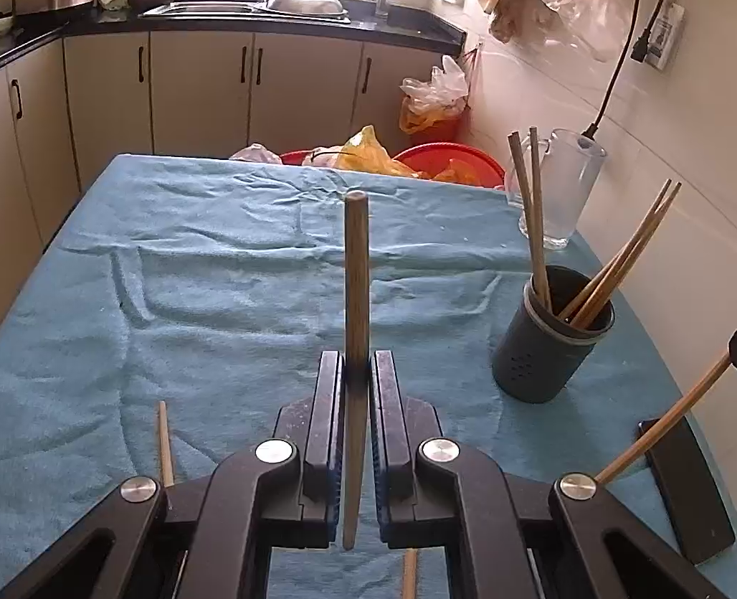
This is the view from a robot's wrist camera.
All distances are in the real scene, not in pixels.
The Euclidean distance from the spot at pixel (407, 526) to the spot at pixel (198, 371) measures 30.4 cm.
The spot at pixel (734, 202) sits 42.4 cm from the camera.
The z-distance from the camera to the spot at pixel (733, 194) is 42.4 cm.
